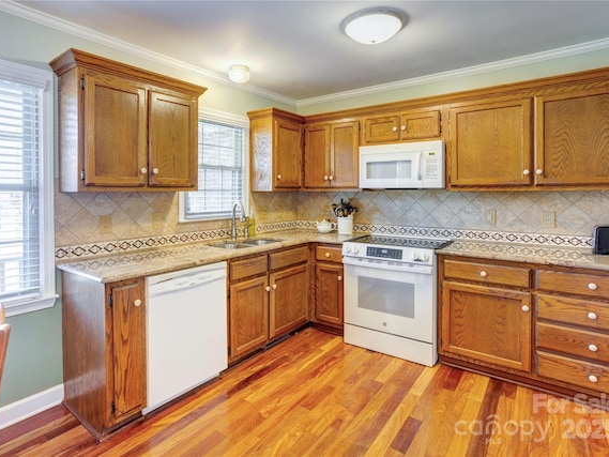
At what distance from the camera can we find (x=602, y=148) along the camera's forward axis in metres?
2.51

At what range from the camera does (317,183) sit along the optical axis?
3863 mm

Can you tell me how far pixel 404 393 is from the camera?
2.52 metres

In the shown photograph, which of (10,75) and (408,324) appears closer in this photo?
(10,75)

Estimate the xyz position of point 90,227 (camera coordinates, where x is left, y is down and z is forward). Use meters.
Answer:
(1.44, -0.01, 2.51)

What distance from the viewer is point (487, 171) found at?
115 inches

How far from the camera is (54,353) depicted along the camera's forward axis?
2.35 m

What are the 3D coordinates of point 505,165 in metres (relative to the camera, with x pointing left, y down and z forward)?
(-1.51, -0.47, 2.83)

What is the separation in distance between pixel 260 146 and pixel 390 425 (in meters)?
2.63

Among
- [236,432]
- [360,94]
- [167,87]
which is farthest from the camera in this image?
[360,94]

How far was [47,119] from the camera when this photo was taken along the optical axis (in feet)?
7.43

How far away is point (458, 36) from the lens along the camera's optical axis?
2.60 meters

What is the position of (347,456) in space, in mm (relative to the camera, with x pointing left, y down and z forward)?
(-219, 1168, 1923)

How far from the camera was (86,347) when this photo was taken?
2171 mm

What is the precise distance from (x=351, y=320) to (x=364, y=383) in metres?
0.72

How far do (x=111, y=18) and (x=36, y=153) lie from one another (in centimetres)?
95

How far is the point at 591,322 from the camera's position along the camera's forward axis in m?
2.33

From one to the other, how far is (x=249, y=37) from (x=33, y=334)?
2.36 metres

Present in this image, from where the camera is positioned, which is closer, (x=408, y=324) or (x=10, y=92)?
(x=10, y=92)

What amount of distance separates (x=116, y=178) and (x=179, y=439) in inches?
61.9

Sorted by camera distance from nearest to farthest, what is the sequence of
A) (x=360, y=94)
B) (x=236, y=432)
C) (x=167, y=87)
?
1. (x=236, y=432)
2. (x=167, y=87)
3. (x=360, y=94)

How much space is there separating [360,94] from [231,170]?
5.08ft

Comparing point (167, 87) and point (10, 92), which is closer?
point (10, 92)
